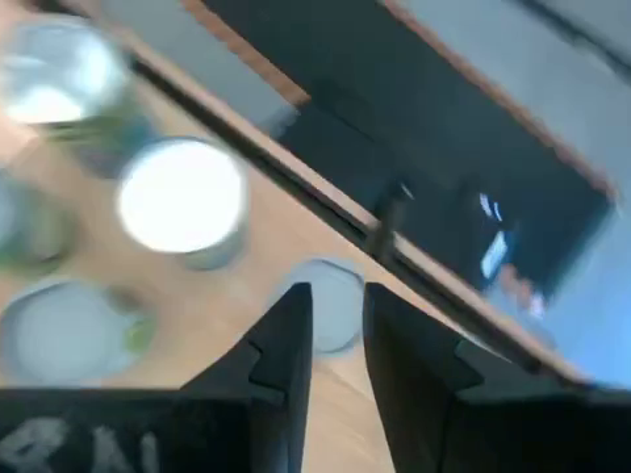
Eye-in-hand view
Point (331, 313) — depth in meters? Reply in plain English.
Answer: Roughly 0.272 m.
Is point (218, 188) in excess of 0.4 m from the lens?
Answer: no
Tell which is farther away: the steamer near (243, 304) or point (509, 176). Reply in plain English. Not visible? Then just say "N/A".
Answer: N/A
